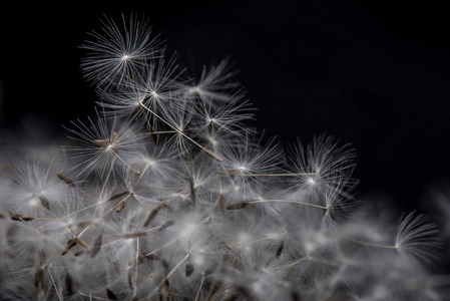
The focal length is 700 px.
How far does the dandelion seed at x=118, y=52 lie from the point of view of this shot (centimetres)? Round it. 10 centimetres
